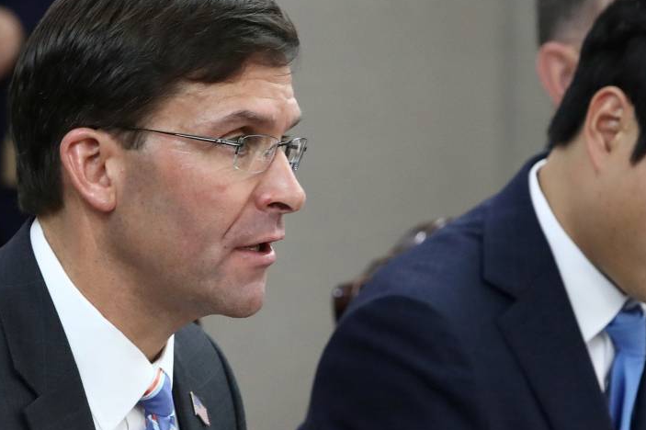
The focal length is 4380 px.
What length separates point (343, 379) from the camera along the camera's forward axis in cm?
547

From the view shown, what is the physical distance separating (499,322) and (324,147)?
6.07m

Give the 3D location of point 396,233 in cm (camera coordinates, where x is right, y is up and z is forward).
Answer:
(20, -5, 1195)

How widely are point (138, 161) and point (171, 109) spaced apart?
0.07 m

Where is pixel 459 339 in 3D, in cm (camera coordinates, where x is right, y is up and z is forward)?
(17, -16, 546)

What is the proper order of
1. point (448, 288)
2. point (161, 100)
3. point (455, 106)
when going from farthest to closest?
point (455, 106), point (448, 288), point (161, 100)

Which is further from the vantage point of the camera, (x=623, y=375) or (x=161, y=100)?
(x=623, y=375)

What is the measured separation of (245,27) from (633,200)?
1062 millimetres

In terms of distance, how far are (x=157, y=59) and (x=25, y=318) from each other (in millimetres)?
313

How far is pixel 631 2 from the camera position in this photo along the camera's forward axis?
5740 millimetres

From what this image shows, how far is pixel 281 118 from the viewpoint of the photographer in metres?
4.76

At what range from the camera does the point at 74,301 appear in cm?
467

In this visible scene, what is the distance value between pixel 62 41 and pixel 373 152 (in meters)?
7.12

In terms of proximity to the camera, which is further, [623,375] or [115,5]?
[623,375]

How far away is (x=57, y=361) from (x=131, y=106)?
1.00 ft

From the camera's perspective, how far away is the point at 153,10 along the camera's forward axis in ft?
15.3

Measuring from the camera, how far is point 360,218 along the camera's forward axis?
11.8m

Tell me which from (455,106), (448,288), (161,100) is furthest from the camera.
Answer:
(455,106)

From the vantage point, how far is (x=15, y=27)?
8.21 meters

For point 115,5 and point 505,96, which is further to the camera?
point 505,96

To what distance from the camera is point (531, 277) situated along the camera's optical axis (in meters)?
5.63

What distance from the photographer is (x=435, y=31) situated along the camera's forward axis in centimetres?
1205

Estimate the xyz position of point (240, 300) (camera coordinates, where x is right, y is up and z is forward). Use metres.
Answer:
(-0.09, -0.09, 4.75)
